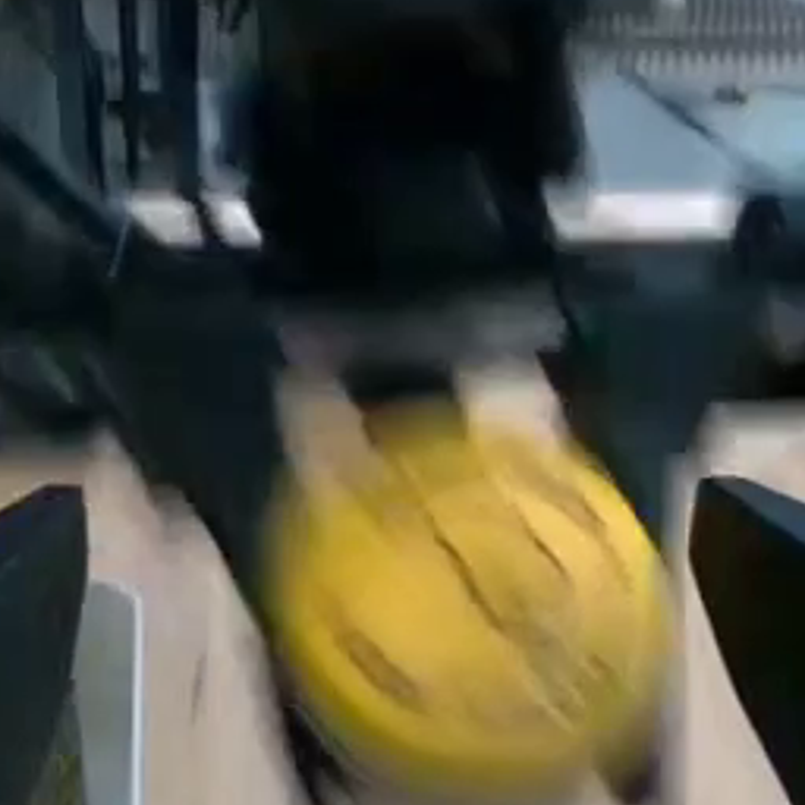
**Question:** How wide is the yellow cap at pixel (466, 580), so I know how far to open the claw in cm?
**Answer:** 5.0

